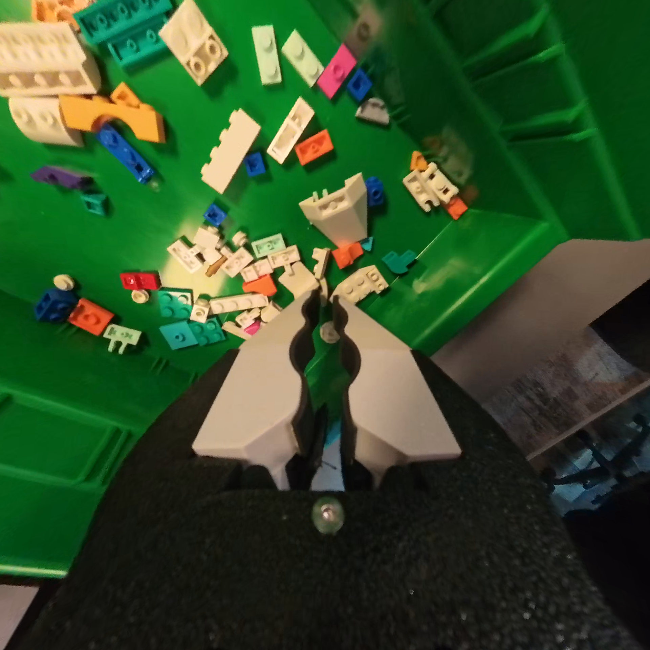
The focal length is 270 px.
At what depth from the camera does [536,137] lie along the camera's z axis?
0.279ft

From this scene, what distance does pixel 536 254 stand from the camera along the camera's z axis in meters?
0.12

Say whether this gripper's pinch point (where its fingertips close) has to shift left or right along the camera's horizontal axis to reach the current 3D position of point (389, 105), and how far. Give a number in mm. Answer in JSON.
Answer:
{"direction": "right", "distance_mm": 29}

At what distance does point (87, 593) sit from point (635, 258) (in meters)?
0.31

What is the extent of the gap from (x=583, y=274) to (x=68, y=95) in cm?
29.4

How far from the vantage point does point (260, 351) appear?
0.10m

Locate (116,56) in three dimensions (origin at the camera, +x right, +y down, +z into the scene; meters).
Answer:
(-0.076, -0.098, 0.100)

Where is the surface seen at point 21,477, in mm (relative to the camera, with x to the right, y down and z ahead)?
(-111, 55, 99)

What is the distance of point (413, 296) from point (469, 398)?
84 millimetres

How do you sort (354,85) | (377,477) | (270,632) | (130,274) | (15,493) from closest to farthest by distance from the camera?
(270,632), (377,477), (15,493), (354,85), (130,274)

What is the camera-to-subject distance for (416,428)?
69 millimetres

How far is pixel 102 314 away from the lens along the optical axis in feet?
0.48

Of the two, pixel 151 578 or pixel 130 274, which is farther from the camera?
pixel 130 274

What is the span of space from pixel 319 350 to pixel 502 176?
0.431 feet

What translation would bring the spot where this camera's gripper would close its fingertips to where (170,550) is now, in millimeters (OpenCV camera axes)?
(-26, 52, -107)

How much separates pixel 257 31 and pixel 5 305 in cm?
17.0

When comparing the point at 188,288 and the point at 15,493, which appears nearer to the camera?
the point at 15,493

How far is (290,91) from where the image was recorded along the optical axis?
11.7 cm

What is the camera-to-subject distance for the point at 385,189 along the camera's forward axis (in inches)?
5.65

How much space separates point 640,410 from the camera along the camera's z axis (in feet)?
5.39

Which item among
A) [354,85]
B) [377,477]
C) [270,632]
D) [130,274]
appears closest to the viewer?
[270,632]

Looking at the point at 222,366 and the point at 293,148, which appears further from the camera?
the point at 293,148

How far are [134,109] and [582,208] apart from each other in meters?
0.17

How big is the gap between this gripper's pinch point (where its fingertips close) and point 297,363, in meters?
0.06

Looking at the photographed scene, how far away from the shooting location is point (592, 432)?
1.71 metres

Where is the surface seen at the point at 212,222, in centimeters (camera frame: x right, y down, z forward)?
(-5.7, -5.1, 13.7)

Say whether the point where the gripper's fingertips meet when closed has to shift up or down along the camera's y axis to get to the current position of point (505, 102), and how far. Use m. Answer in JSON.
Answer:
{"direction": "up", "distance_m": 0.052}
